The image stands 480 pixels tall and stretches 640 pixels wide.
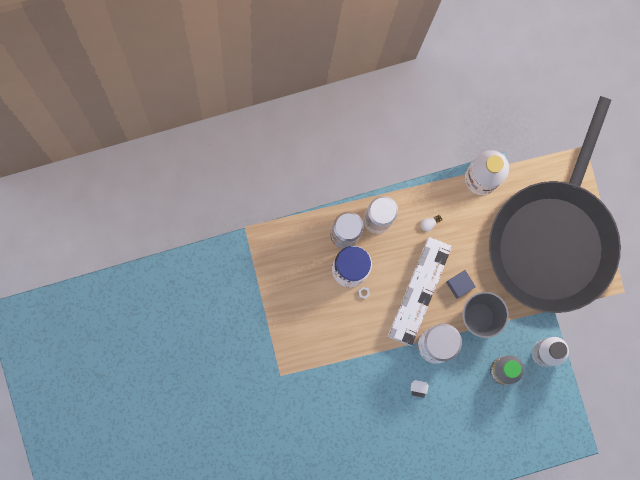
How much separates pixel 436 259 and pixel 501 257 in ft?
0.42

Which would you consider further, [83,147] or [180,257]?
[83,147]

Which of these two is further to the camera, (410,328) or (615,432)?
(615,432)

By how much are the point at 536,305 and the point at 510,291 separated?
54 millimetres

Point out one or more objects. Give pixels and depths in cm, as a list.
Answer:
- box [419, 291]: 294.6 cm
- bottle [486, 172]: 286.4 cm

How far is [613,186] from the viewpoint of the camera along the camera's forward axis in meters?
3.79

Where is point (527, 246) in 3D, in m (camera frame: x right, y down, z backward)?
(0.379, 0.012, -2.995)

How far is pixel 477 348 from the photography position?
9.764ft

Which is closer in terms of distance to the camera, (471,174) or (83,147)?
(471,174)

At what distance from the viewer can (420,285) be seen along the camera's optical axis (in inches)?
116.01

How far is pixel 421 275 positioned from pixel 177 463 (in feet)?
1.81

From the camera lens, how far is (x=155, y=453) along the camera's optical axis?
2934 millimetres

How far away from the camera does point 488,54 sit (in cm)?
380.8

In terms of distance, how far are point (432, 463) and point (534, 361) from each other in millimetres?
262

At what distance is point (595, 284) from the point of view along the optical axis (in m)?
2.98

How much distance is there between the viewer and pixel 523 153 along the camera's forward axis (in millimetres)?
3786

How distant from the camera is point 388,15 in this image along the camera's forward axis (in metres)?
3.26

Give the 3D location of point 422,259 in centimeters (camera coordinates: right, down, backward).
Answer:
(18.5, 3.5, -295.2)
